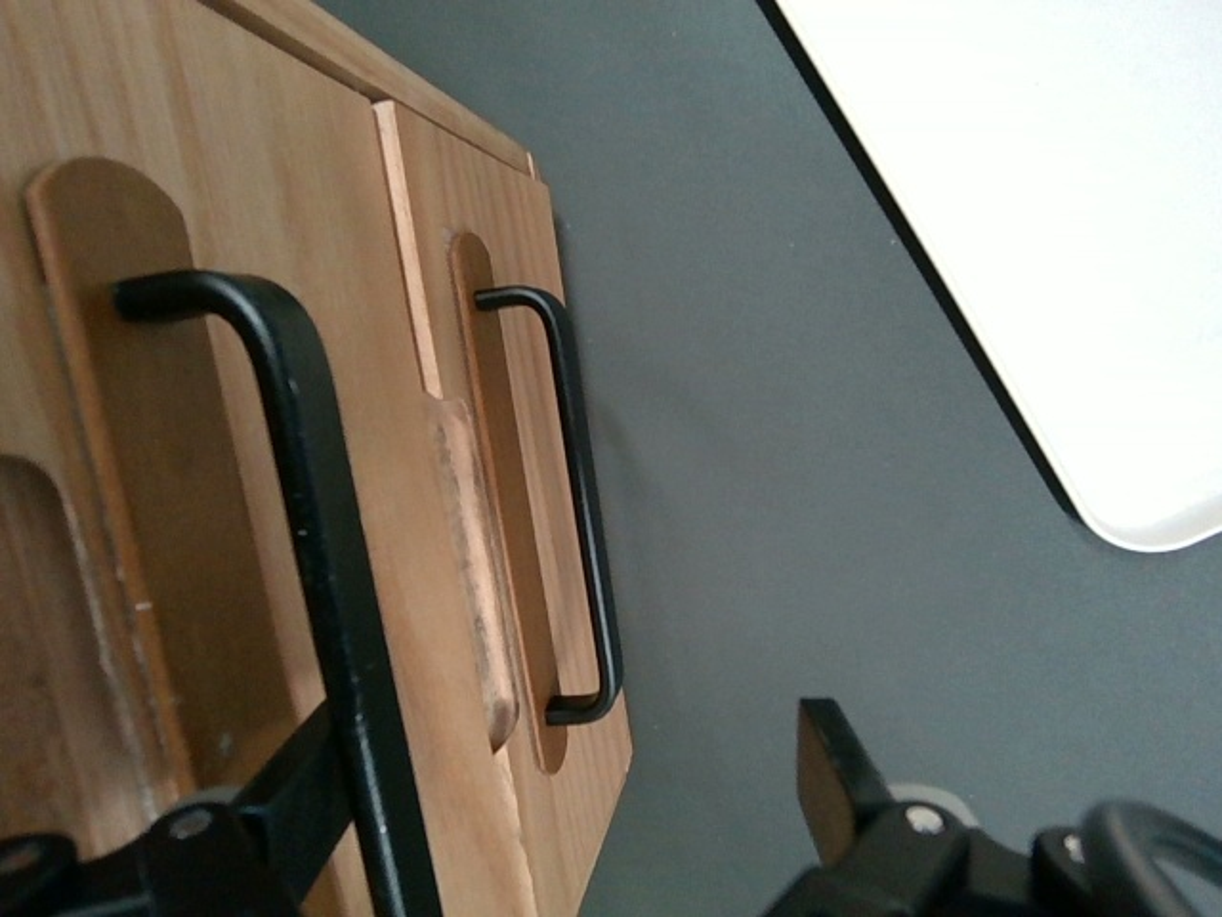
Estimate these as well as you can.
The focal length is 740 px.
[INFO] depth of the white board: 331 millimeters
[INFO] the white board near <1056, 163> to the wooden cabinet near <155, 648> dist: 384 millimeters
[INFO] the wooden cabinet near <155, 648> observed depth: 124 millimeters
